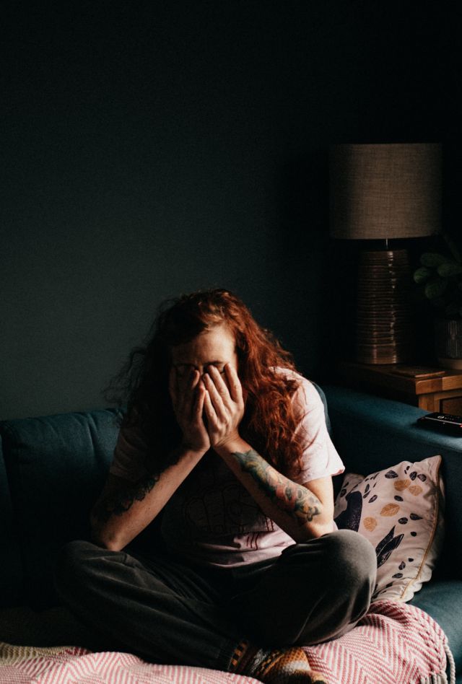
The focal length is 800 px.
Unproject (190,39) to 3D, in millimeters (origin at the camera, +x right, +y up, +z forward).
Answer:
(-122, 907, 2387)

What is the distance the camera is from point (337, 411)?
238cm

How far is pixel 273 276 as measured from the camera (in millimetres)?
2639

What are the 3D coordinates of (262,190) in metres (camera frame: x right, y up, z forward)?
(0.10, 0.49, 2.58)

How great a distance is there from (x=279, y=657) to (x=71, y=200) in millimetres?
1354

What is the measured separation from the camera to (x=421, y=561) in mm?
1860

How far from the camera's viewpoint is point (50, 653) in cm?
165

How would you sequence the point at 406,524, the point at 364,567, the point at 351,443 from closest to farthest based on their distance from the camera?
1. the point at 364,567
2. the point at 406,524
3. the point at 351,443

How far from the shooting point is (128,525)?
174 centimetres

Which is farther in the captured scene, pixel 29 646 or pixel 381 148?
pixel 381 148

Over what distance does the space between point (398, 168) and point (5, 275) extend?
121 centimetres

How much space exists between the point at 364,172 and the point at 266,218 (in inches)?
14.0

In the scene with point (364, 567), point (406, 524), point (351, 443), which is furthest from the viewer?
point (351, 443)

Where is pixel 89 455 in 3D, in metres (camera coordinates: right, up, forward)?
(-0.36, -0.29, 2.03)

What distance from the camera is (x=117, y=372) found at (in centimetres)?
239

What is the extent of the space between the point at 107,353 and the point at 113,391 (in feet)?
0.38

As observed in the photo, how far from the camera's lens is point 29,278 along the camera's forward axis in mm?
2232

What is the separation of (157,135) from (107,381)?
2.46 feet

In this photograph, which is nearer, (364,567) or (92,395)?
(364,567)

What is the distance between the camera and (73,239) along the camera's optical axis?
2.29 meters

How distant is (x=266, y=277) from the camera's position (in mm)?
2625

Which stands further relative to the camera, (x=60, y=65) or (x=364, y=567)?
(x=60, y=65)

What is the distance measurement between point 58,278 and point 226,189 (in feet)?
2.01
